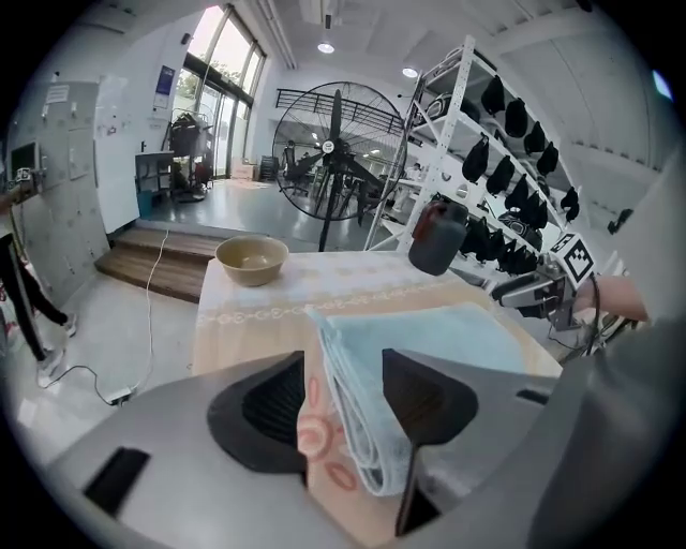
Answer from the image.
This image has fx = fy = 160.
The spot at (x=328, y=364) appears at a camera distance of 17.3 cm.
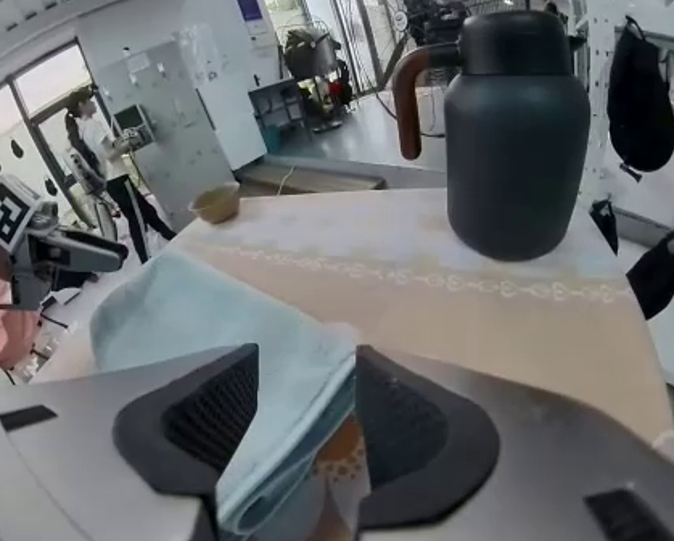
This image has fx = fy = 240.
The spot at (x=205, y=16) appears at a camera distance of 162.4 cm.
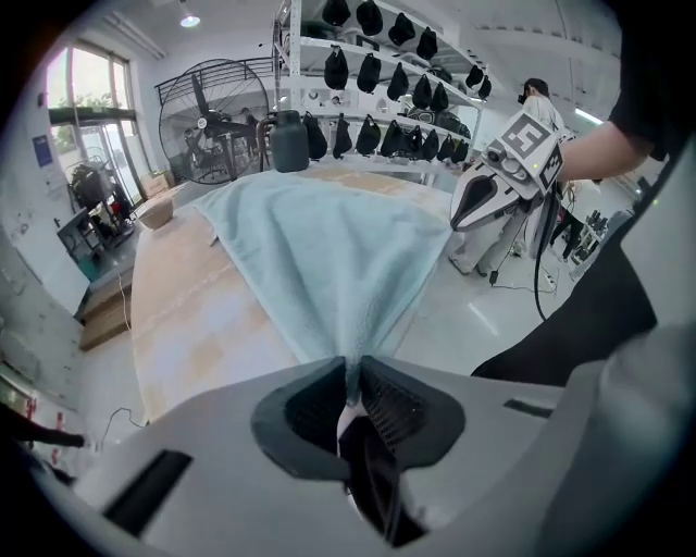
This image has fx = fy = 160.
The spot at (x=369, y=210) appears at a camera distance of 26.4 cm.
